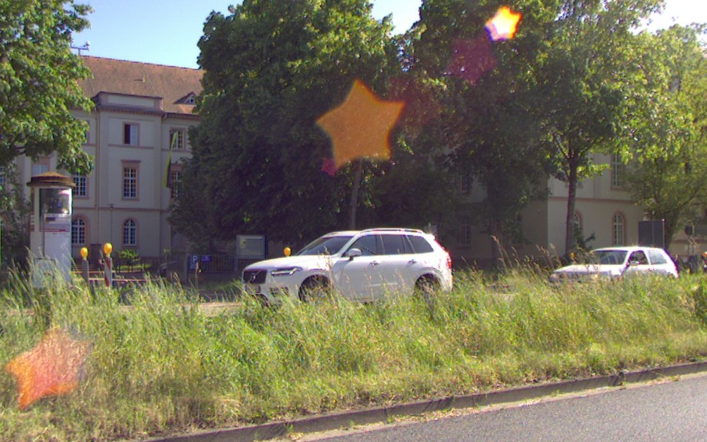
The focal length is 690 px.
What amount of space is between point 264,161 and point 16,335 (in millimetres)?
28986

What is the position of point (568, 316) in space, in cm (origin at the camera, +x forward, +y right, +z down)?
(836, 238, 105)

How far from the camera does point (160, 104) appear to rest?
5739cm

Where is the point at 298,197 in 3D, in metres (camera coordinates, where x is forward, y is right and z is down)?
(32.84, -2.70, -1.05)

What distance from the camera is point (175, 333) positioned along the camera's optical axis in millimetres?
5697

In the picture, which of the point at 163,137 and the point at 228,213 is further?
the point at 163,137

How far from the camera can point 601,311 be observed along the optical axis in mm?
9607

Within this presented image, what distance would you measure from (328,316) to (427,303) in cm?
230

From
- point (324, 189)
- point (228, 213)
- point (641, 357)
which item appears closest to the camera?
point (641, 357)

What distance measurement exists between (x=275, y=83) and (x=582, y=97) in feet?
42.5

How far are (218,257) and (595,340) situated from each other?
83.0 feet

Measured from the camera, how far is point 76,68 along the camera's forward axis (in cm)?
2258

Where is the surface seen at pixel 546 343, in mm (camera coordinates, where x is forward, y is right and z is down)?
(7967, 2048, 1285)

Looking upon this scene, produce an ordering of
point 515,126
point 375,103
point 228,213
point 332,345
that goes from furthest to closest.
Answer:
point 228,213 > point 515,126 > point 375,103 > point 332,345

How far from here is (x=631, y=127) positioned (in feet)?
116

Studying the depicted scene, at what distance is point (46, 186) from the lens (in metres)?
22.4

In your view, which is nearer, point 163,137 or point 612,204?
point 612,204

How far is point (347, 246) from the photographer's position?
1435 cm

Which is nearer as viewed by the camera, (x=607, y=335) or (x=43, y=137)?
(x=607, y=335)

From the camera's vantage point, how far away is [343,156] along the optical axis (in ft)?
99.9

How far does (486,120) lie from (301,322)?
1045 inches

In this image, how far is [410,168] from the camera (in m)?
42.3

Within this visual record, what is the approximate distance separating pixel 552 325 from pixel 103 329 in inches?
205
